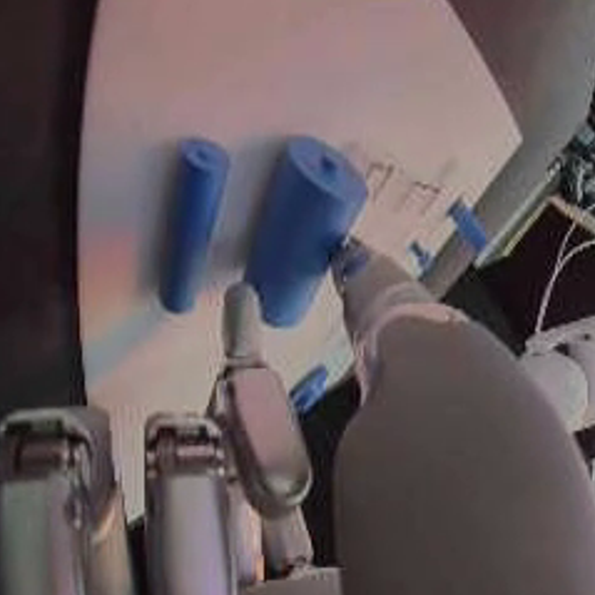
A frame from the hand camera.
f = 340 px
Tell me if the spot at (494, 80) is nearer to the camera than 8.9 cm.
no

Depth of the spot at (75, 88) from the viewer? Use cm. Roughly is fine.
approximately 7 cm

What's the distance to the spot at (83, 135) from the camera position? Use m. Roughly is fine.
approximately 0.07 m

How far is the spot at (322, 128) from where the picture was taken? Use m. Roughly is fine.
approximately 0.13 m

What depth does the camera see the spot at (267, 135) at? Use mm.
approximately 114 mm

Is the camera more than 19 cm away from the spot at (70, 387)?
no

